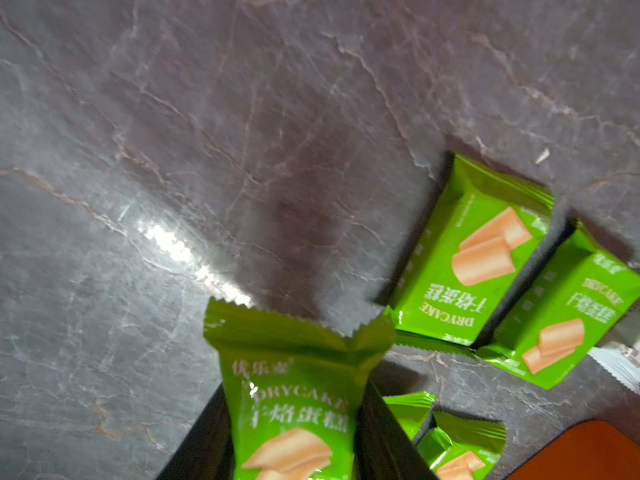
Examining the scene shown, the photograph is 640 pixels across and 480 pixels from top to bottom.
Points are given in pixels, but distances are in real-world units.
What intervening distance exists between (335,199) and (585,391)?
206 mm

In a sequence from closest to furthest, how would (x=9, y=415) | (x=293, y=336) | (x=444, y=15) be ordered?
(x=293, y=336) → (x=444, y=15) → (x=9, y=415)

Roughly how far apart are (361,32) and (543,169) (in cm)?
9.5

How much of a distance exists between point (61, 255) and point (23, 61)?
6.4cm

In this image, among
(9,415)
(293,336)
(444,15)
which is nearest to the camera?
(293,336)

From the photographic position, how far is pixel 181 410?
5.43 inches

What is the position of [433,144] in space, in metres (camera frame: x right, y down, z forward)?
(0.044, -0.036, 0.112)

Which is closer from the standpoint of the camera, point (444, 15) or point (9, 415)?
point (444, 15)

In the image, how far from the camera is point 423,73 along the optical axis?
0.335 ft

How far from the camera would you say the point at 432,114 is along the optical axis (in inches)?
4.24

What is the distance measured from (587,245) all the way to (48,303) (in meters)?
0.235

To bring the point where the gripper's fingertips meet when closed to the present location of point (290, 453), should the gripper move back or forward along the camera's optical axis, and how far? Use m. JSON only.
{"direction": "back", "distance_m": 0.026}

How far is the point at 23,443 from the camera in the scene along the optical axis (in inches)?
5.04

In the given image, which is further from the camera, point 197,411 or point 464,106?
point 197,411

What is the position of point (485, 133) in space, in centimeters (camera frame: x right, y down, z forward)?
(6.6, -4.0, 11.5)

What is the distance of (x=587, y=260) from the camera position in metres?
0.127

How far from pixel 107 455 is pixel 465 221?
0.214 metres

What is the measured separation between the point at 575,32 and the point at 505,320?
0.381ft

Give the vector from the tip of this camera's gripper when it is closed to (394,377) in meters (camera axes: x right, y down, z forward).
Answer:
(0.050, 0.022, 0.060)

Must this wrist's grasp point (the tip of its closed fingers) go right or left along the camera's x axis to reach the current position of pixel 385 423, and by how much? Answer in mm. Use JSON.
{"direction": "right", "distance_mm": 26}

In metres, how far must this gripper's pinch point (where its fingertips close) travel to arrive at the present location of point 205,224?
0.069

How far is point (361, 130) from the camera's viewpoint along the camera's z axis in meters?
0.105

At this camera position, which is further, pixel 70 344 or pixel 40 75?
pixel 70 344

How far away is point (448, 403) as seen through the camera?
17.0 centimetres

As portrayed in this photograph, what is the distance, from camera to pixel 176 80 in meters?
0.088

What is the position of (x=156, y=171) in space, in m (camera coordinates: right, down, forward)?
(-0.062, -0.024, 0.096)

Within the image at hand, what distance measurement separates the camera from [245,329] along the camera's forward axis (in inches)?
2.87
